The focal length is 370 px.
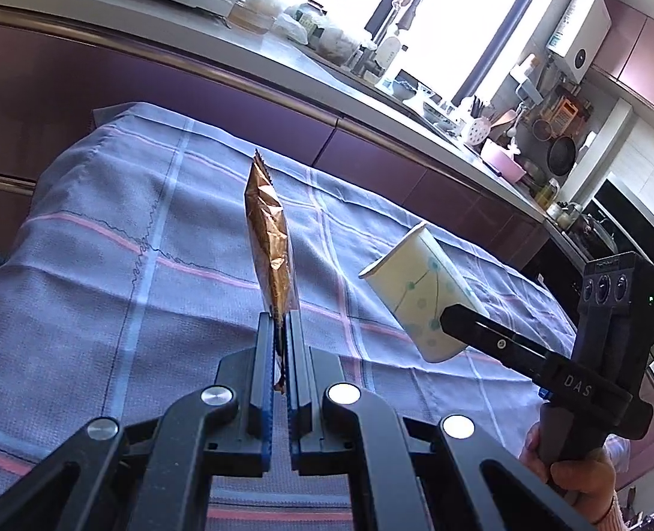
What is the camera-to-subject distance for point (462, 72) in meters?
1.64

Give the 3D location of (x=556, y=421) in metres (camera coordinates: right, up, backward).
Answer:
(0.160, -0.109, -0.201)

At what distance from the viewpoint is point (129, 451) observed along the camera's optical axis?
66mm

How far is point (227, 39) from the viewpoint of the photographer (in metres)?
0.53

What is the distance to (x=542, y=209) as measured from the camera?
5.987 ft

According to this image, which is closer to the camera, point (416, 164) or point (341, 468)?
point (341, 468)

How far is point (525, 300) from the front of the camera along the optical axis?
63.4 centimetres

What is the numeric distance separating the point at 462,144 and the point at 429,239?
1.58m

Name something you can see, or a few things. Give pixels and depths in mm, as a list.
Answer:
- purple counter (164, 75): 508 mm
- cup (419, 300): 212 mm
- gold-brown snack wrapper (268, 239): 139 mm
- blue-grey checked cloth (151, 273): 221 mm

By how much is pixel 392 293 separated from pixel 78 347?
0.571 ft

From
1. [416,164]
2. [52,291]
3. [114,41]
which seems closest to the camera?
[52,291]

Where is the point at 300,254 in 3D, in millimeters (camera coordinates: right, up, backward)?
(-23, 10, -326)

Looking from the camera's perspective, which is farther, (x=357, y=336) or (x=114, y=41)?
(x=114, y=41)

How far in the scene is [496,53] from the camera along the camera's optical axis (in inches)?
61.95

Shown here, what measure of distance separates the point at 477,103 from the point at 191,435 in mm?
1924

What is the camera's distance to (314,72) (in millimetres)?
710

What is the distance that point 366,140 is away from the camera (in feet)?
2.62

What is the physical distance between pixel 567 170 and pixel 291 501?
7.894ft
